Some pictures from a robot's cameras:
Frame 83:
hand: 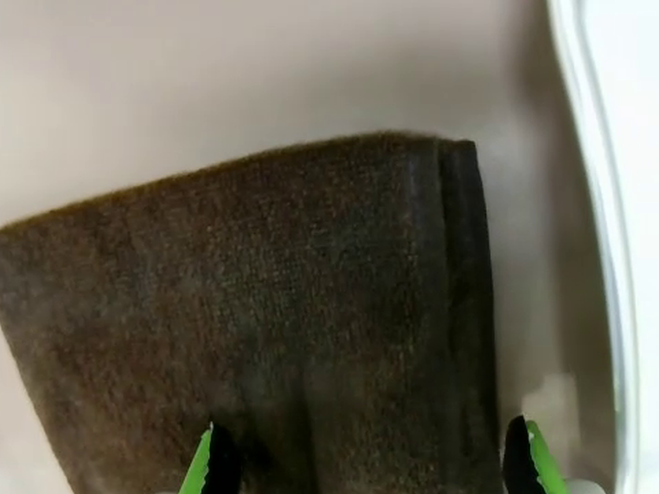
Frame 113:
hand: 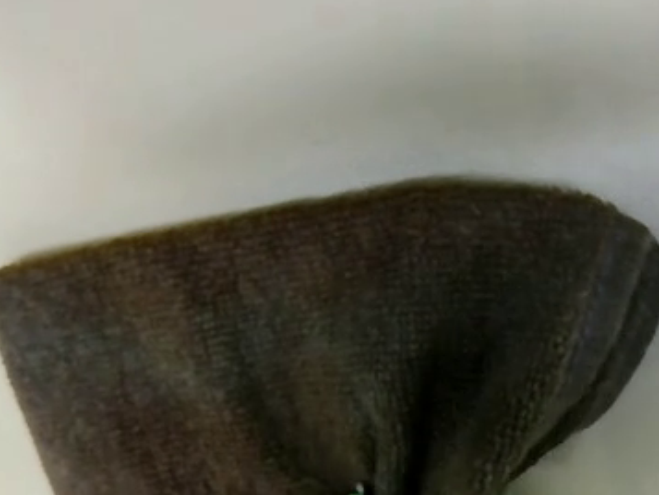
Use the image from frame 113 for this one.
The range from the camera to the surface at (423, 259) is 14 centimeters.
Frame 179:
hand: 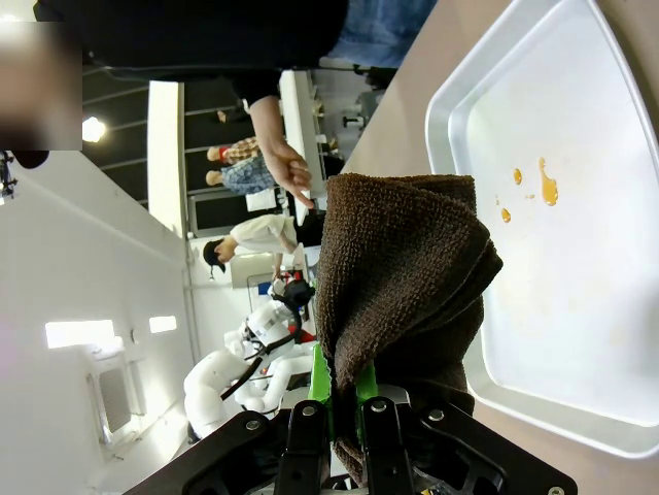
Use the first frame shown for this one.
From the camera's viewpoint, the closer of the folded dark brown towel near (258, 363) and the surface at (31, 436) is the folded dark brown towel near (258, 363).
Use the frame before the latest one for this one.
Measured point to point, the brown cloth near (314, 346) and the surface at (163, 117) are 6 centimeters apart.
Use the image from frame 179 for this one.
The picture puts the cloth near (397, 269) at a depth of 11 centimeters.
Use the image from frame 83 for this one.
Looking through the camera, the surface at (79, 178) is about 15 centimeters away.
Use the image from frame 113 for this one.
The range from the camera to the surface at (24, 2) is 16 centimeters.
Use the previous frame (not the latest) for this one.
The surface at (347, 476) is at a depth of 14 centimeters.
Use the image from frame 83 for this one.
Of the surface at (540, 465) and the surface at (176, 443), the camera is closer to the surface at (540, 465).
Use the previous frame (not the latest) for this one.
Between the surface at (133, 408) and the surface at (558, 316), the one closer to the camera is the surface at (558, 316).
